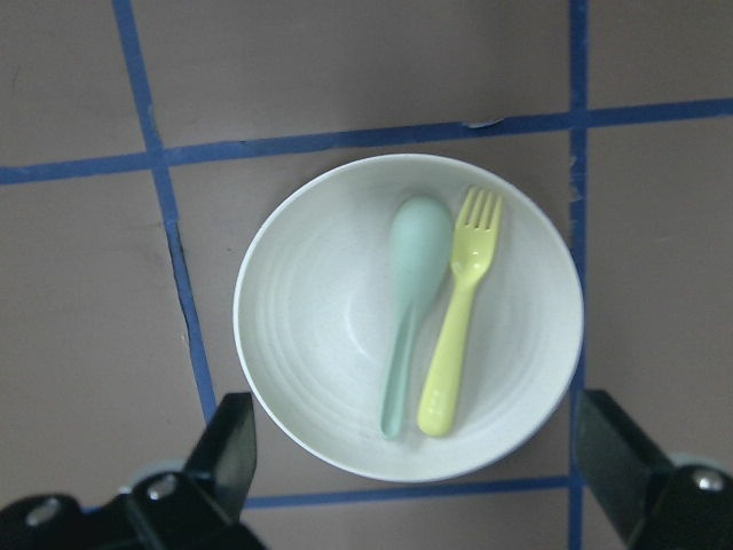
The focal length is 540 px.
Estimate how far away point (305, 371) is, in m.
0.342
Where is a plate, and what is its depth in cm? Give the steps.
Location: (315, 331)
Edges: (234, 317), (583, 317)
Size in pixels = 583 − 234 = 349 px
True size ≈ 19.9 cm
Distance = focal length × true size ÷ size in pixels = 540 × 19.9 ÷ 349 = 30.8 cm
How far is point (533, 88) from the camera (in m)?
0.292
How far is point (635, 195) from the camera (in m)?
0.309
